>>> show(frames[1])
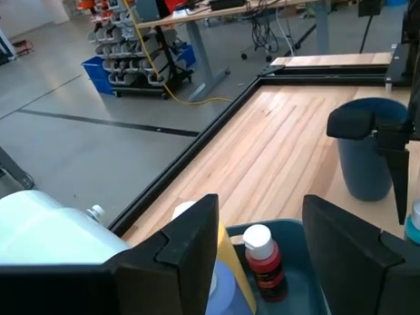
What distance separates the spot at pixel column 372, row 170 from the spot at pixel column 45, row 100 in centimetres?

about 507 cm

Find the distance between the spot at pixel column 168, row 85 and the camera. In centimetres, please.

about 338 cm

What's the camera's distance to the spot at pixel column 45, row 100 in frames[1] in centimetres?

about 459 cm

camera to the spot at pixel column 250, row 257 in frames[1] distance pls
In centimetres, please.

about 29 cm

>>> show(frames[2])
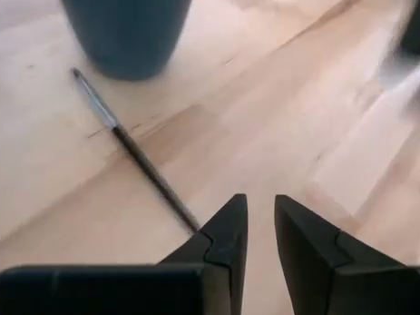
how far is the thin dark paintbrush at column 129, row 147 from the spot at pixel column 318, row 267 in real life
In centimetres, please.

about 15 cm

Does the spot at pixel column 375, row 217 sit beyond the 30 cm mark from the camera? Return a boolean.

false

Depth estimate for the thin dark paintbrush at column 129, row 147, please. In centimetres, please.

about 19 cm

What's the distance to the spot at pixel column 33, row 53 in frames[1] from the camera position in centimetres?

about 629 cm

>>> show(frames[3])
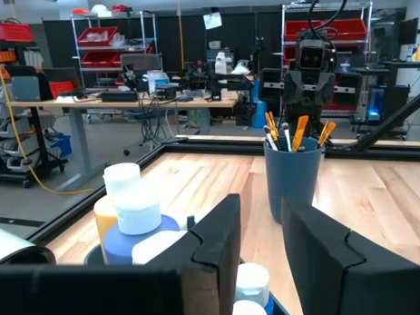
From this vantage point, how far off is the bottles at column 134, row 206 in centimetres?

about 23 cm

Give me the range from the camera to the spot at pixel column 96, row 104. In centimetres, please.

about 240 cm

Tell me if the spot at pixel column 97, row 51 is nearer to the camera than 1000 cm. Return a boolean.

true

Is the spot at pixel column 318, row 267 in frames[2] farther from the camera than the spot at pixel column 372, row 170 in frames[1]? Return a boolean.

false

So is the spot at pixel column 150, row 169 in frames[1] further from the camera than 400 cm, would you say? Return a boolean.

false

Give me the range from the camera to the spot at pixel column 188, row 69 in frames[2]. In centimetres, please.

about 22 cm

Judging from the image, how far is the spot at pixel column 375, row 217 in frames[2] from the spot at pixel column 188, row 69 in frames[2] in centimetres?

about 18 cm

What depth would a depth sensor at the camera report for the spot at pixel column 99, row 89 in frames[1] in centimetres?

about 406 cm

